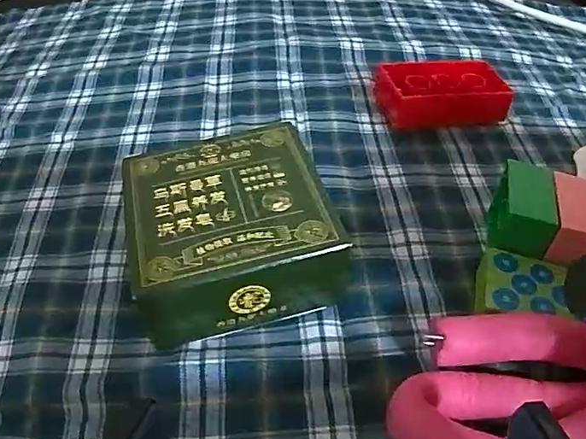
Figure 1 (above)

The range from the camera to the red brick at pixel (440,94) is twenty-three centimetres.
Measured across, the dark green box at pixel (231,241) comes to six centimetres.
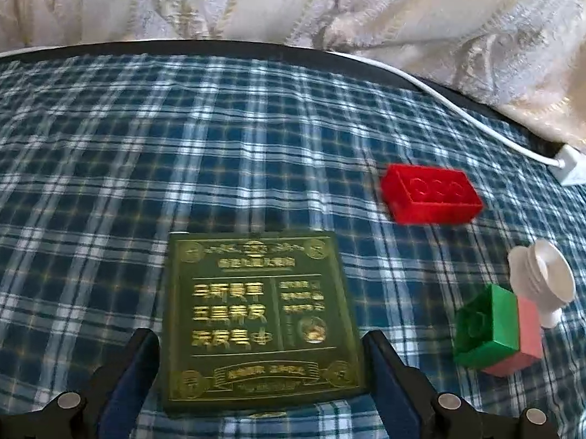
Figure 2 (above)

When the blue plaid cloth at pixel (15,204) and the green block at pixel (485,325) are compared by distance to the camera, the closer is the green block.
